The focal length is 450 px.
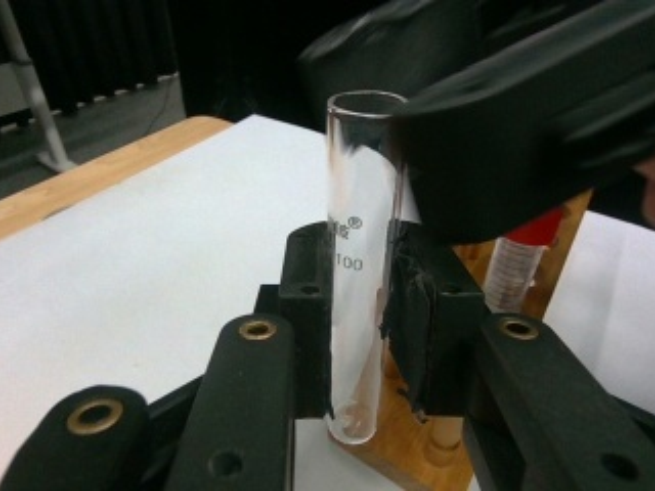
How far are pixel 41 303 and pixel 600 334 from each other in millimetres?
368

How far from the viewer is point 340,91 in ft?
0.329

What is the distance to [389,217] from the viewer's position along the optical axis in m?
0.077

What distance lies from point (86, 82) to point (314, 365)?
7.983 feet

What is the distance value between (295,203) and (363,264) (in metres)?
0.320

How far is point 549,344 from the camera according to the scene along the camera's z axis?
0.219ft

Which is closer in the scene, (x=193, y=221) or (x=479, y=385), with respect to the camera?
(x=479, y=385)

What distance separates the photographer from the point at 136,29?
217.2 cm

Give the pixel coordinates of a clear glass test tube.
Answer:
[359,256]

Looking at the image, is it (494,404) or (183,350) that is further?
(183,350)

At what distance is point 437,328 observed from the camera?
7.3 centimetres

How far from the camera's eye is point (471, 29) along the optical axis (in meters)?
0.109

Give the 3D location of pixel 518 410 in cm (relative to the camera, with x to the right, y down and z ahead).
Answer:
(2.4, 2.1, 5.7)

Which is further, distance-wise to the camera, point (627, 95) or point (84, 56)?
point (84, 56)

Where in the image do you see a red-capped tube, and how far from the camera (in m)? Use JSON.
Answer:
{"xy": [522, 260], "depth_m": 0.162}

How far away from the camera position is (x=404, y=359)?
0.278ft

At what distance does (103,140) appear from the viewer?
6.125 feet

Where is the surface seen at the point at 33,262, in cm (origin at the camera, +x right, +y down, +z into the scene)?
(-21.8, 1.3, 32.3)
